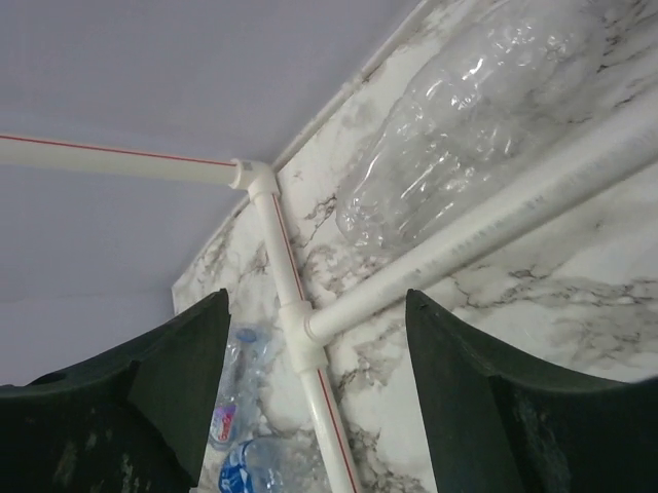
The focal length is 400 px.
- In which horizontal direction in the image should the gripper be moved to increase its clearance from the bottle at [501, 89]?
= left
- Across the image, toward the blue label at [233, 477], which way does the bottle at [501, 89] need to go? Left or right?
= left
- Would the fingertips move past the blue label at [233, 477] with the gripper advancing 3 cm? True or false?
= true
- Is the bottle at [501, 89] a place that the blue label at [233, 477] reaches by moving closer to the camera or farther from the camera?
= closer
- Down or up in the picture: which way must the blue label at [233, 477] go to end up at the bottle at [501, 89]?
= up
